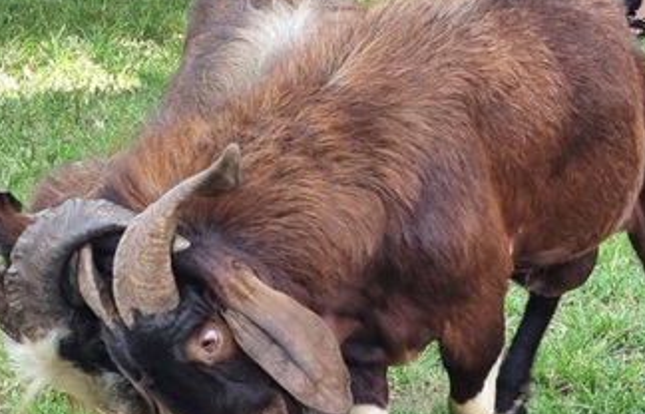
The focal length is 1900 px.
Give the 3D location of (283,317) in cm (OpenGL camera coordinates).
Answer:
(-8, -22, -384)

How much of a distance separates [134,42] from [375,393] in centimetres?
549

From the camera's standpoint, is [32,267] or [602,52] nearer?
[32,267]

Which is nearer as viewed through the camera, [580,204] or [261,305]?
[261,305]

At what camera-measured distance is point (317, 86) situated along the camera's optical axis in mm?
4332

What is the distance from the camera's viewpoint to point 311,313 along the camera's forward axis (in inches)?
154

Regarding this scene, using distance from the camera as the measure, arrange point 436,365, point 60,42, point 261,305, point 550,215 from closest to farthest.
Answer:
point 261,305
point 550,215
point 436,365
point 60,42

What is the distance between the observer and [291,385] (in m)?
3.81

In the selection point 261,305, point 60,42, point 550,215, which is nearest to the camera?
point 261,305

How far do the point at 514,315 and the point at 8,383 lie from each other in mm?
1711

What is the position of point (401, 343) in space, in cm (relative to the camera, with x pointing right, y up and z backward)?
(18, -31, -430)

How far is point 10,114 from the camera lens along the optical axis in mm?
8204

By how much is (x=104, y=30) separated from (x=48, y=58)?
1.92ft

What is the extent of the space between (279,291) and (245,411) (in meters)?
0.26

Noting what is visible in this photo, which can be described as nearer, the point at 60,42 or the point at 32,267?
the point at 32,267

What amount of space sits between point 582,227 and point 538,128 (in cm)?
39

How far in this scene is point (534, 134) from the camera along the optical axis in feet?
14.9

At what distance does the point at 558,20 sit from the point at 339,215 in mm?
1001

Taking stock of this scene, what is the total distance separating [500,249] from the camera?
4426mm

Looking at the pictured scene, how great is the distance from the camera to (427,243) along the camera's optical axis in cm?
421

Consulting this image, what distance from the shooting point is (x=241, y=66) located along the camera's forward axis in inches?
181

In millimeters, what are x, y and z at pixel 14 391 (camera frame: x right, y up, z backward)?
(-884, -529, -5467)

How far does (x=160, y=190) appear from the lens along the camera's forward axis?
13.4 feet
